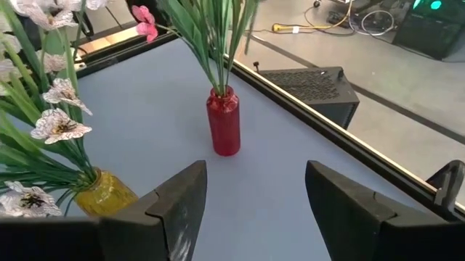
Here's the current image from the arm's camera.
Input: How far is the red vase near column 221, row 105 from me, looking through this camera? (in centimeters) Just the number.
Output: 35.8
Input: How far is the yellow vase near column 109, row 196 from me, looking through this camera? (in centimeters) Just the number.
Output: 31.2
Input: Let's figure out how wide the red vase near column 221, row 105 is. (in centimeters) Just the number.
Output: 4.8
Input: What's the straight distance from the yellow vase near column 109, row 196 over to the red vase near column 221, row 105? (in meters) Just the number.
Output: 0.200
